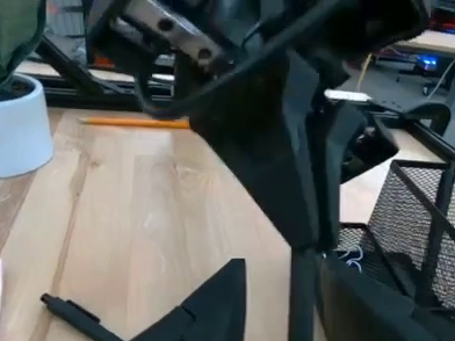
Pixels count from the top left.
Q1. With view-space z negative in front of the camera, would the black pen at [65, 310] or the orange pencil at [91, 121] have a z of smaller magnitude? Answer the black pen at [65, 310] or the orange pencil at [91, 121].
A1. the black pen

Q2. Shifting the gripper to the camera's left: is that moving closer to the black pen at [65, 310]?
A2. yes

Q3. In a re-render with exponential distance fog, which would show stronger contrast, the black pen at [65, 310] or the orange pencil at [91, 121]?
A3. the black pen

Q4. To bring the orange pencil at [91, 121] and the gripper together by moving only the orange pencil at [91, 121], which way should it go in the camera view: right or left?
A4. right

